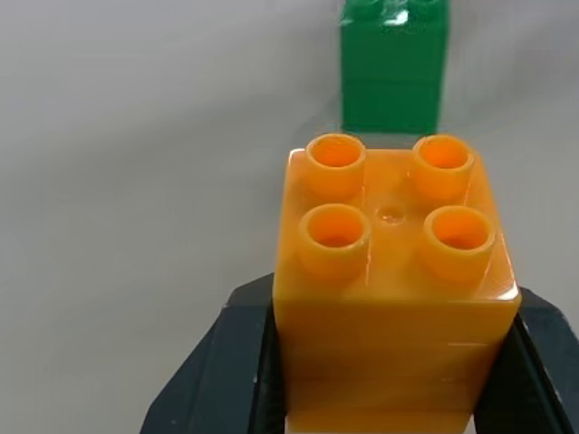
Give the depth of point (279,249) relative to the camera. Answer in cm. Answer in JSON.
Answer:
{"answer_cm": 7.7}
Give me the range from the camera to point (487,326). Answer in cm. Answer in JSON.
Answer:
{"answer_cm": 7.0}
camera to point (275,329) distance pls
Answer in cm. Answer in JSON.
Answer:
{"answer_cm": 7.6}
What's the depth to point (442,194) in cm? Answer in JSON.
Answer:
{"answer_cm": 8.1}
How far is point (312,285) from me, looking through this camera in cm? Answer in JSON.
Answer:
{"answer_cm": 7.1}
